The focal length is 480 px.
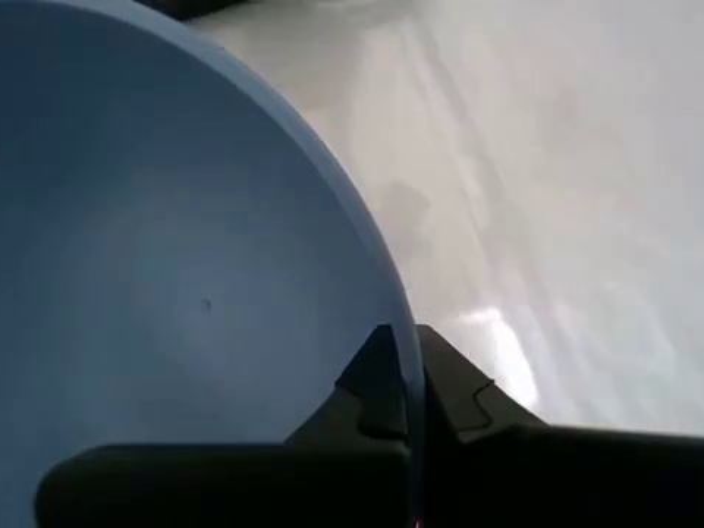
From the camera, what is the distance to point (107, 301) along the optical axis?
5.77 inches

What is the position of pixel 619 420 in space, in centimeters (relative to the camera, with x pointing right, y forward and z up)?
(14.5, 25.9, -8.5)

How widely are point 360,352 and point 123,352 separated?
94mm

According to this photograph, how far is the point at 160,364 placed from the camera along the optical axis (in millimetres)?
147

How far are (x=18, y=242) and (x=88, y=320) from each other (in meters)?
0.030

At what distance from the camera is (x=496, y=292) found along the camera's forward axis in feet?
0.940

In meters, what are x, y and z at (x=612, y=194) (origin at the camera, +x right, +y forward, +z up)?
(0.160, 0.295, 0.043)

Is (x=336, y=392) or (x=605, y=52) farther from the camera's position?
(x=605, y=52)

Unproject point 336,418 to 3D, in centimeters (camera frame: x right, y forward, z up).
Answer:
(-0.2, 6.5, -2.1)

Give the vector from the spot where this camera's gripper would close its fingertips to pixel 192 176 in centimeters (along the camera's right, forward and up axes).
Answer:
(-5.2, 2.1, 4.3)

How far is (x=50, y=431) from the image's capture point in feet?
0.479

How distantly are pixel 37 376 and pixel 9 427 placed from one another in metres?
0.017

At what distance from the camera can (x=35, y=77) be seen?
116 mm

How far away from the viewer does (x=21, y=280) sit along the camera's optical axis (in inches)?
5.59

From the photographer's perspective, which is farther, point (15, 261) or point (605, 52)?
point (605, 52)

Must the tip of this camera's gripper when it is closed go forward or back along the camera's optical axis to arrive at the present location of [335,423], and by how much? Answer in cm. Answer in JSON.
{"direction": "back", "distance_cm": 4.5}

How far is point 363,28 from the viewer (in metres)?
0.354

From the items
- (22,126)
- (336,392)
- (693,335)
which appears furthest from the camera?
(693,335)

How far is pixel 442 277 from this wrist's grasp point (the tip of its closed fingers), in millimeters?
190

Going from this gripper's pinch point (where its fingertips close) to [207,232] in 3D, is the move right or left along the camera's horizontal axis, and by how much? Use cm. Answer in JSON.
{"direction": "left", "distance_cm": 5.0}

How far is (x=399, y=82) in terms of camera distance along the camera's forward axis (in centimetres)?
33.7

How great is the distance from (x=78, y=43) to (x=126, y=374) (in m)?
0.095

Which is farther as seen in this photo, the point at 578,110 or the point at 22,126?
the point at 578,110

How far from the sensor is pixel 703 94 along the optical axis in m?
0.306

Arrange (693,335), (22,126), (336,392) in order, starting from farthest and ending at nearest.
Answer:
1. (693,335)
2. (22,126)
3. (336,392)

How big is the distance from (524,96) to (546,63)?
3.0 centimetres

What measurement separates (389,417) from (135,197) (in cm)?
10.6
